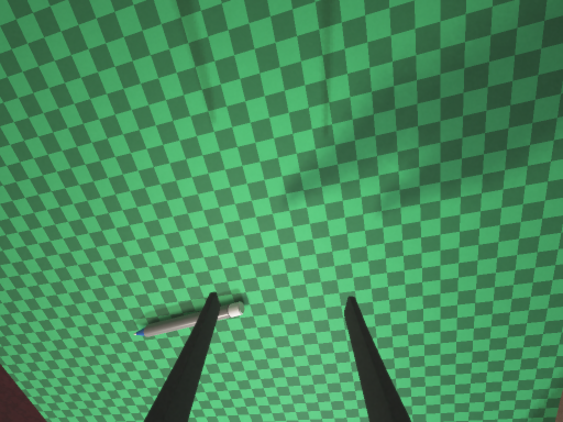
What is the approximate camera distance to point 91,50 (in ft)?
0.39

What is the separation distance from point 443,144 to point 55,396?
445 millimetres

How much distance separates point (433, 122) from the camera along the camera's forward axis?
11.8 cm

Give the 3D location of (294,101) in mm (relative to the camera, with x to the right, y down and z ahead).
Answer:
(8, -66, 120)

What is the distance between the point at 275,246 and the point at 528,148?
168 mm

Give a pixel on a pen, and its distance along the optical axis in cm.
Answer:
[188,320], 16.5 cm

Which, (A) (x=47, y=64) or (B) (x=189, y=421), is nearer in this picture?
(A) (x=47, y=64)

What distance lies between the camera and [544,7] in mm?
100

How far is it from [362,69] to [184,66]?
0.10 m

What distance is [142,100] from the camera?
126mm

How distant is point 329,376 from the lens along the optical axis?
18.3 centimetres

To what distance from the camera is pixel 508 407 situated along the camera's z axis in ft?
0.58

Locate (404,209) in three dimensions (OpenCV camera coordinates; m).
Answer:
(0.083, -0.001, 0.134)

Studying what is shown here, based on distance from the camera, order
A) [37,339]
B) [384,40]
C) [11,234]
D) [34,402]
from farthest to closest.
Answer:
[34,402], [37,339], [11,234], [384,40]

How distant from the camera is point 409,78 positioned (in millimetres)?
112

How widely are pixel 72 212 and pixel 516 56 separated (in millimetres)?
304

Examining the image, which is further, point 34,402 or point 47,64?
point 34,402

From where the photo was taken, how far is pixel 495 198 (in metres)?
0.13
